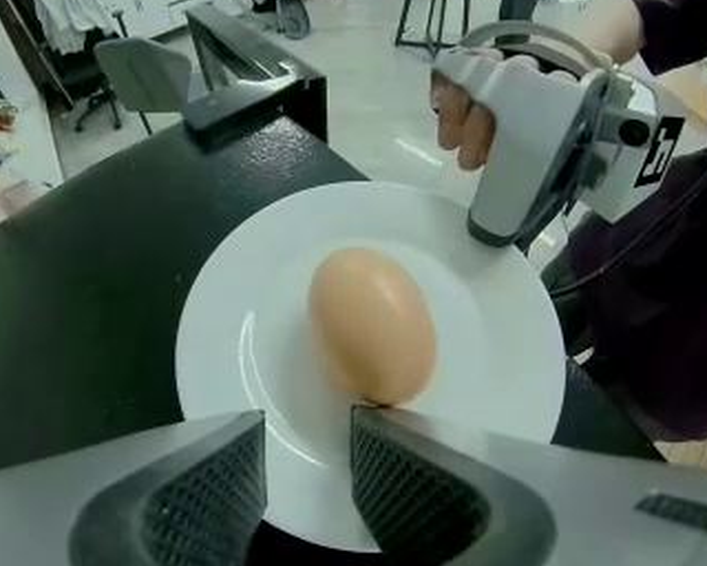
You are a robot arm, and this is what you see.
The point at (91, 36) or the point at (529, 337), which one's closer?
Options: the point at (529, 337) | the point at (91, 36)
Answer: the point at (529, 337)
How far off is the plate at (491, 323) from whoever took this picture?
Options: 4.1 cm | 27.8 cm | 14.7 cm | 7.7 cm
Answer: 14.7 cm
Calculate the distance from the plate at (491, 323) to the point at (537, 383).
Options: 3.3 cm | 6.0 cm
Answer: 3.3 cm
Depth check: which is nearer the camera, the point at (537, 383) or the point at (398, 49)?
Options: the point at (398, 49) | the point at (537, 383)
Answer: the point at (537, 383)
